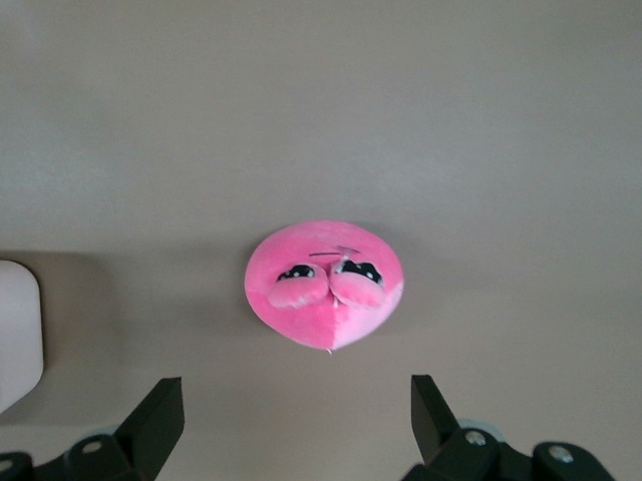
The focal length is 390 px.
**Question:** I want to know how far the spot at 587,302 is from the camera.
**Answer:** 543 mm.

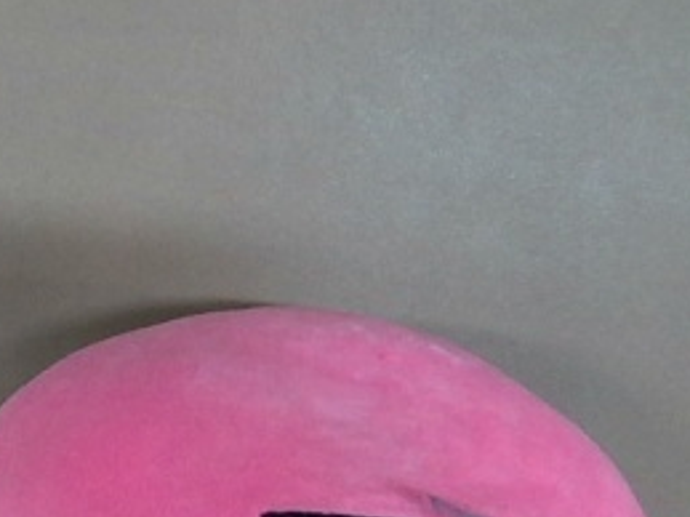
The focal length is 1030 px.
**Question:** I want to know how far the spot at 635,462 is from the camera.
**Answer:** 336 mm.

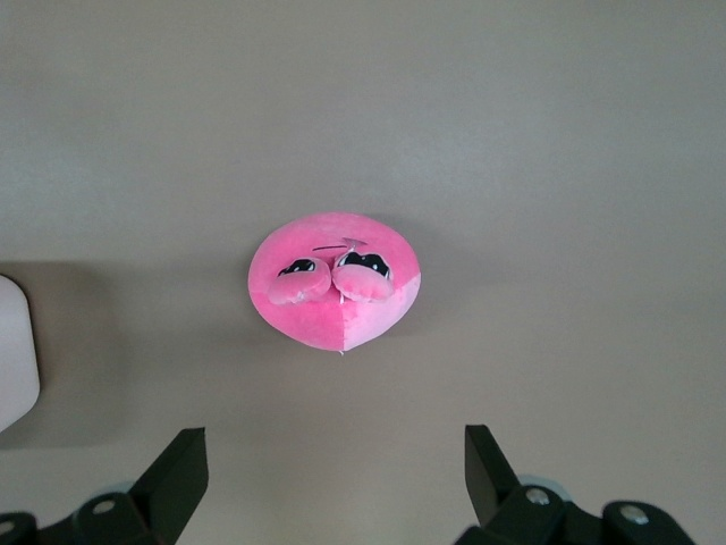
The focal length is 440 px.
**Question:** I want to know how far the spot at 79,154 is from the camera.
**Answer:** 541 mm.

